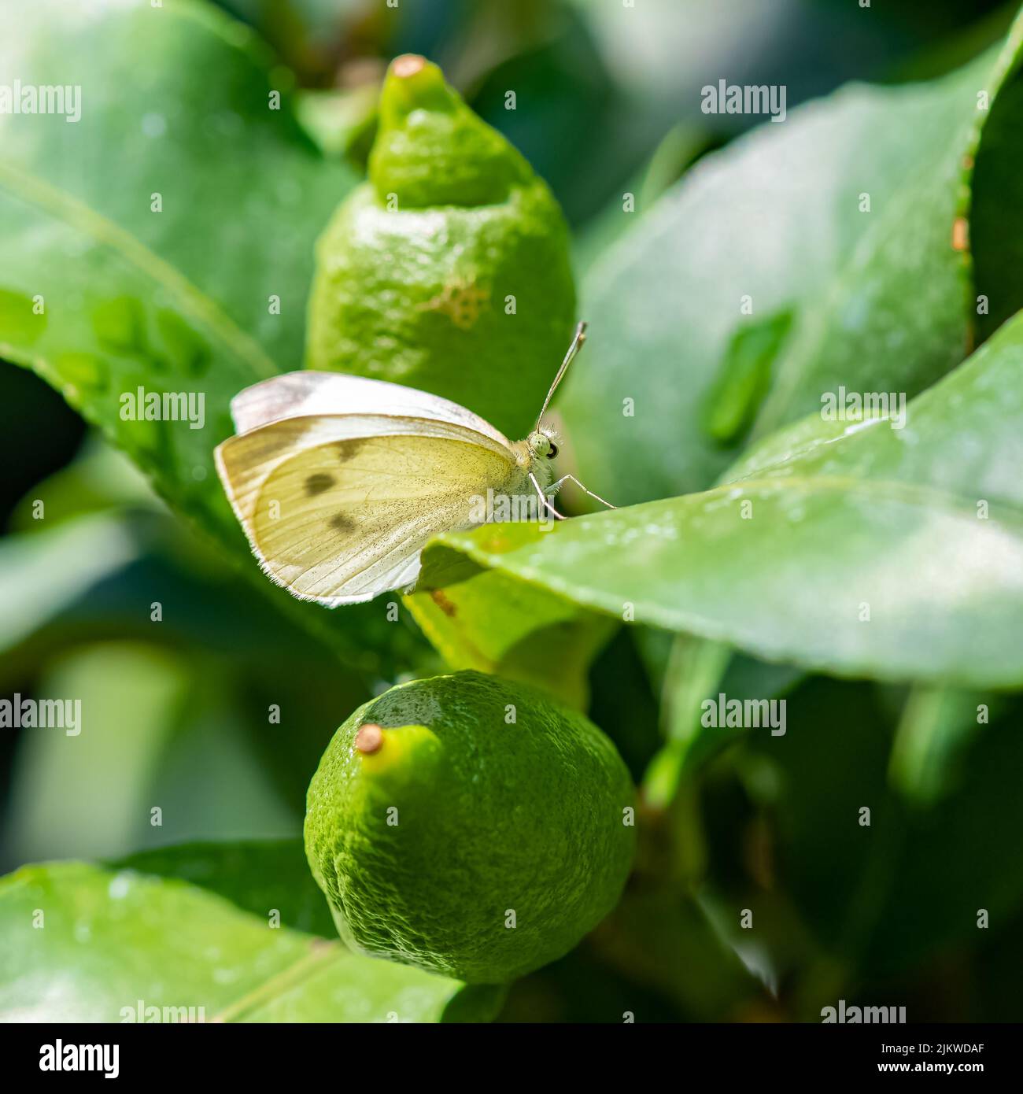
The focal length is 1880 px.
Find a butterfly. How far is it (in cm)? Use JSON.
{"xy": [369, 477], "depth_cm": 17.6}
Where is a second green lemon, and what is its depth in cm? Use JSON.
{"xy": [470, 826], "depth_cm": 14.5}
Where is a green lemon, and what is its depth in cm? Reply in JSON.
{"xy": [445, 261], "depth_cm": 16.9}
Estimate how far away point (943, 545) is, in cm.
13.6
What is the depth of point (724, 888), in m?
0.227
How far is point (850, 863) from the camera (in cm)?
22.1
